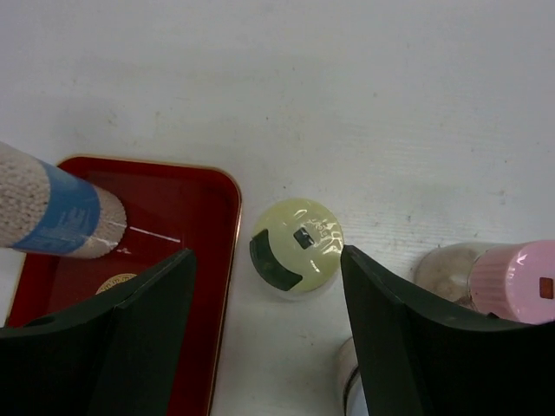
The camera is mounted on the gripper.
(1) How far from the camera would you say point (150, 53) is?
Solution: roughly 32.2 centimetres
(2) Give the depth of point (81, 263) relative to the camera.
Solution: roughly 28.1 centimetres
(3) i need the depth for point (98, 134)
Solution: roughly 30.7 centimetres
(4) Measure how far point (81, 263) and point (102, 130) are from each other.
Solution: roughly 12.0 centimetres
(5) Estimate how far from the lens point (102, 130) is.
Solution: roughly 30.8 centimetres
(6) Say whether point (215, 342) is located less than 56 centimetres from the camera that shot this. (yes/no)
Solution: yes
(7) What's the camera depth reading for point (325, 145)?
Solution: roughly 29.1 centimetres
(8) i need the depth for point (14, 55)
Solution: roughly 33.2 centimetres
